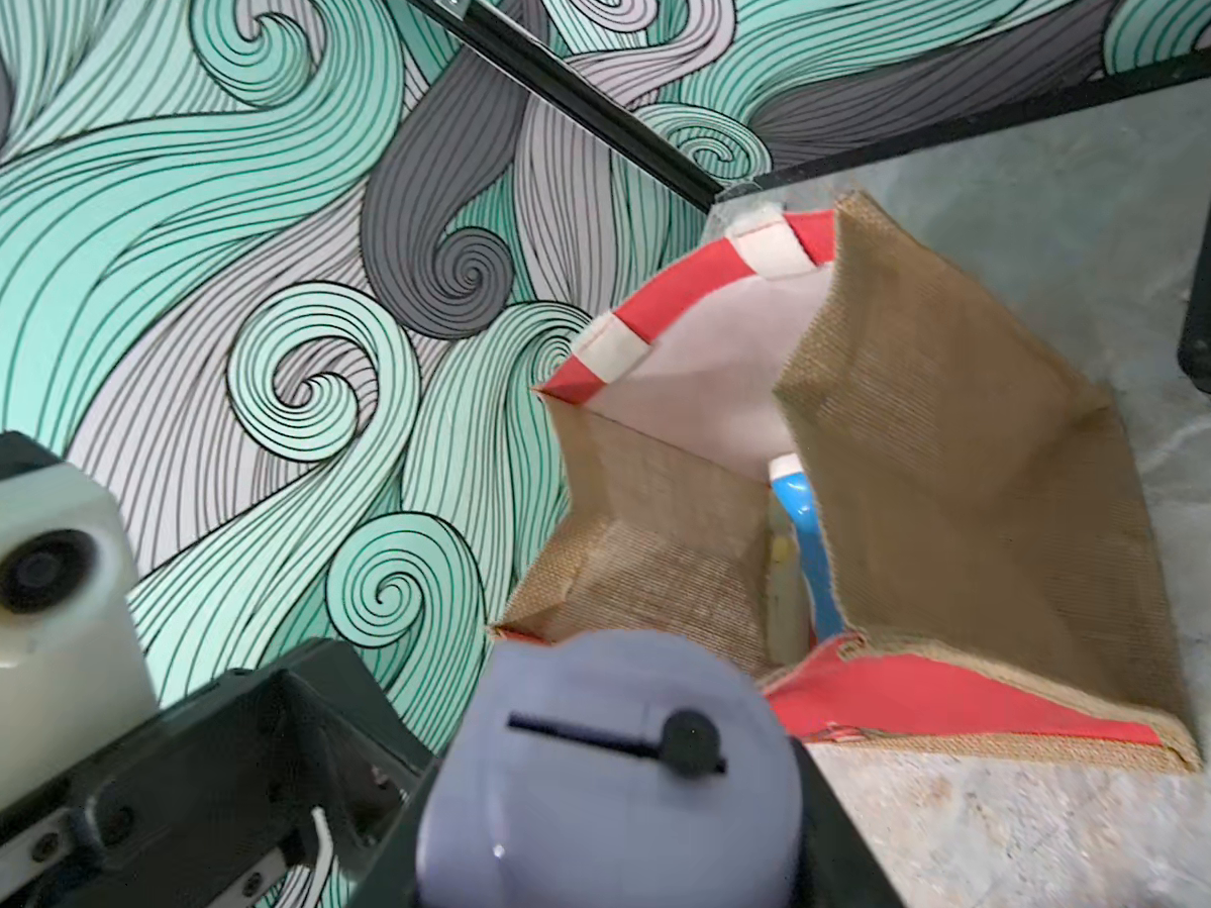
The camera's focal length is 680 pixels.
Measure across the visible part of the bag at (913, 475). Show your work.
Real size ≈ 32.1 cm
Edge pixels: (558, 441), (1141, 497)
Size in pixels = √((1141 − 558)² + (497 − 441)²) = 586 px
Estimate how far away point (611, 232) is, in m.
0.824
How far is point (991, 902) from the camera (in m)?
0.348
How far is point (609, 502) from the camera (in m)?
0.419
